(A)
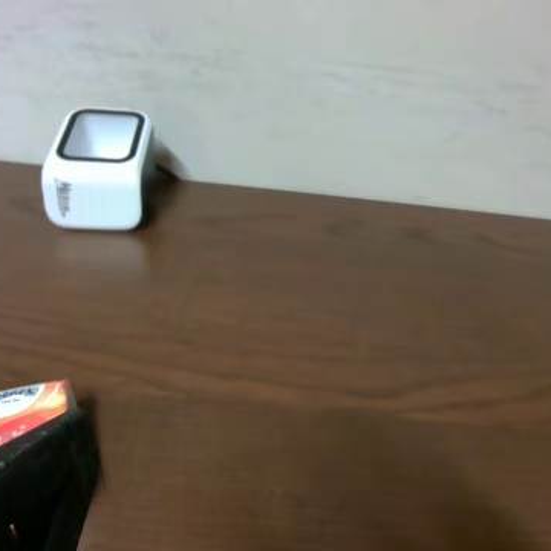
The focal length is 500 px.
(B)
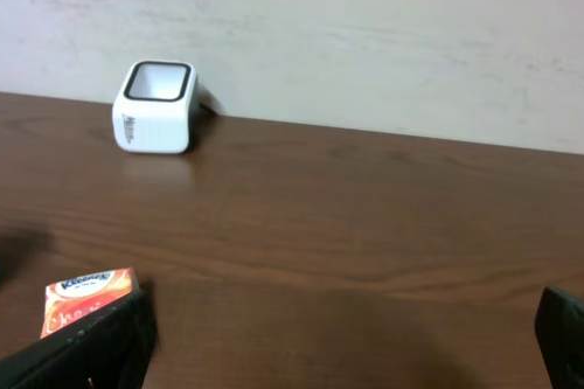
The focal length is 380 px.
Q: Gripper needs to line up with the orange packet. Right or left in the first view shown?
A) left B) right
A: A
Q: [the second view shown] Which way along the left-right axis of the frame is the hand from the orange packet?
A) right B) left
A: A
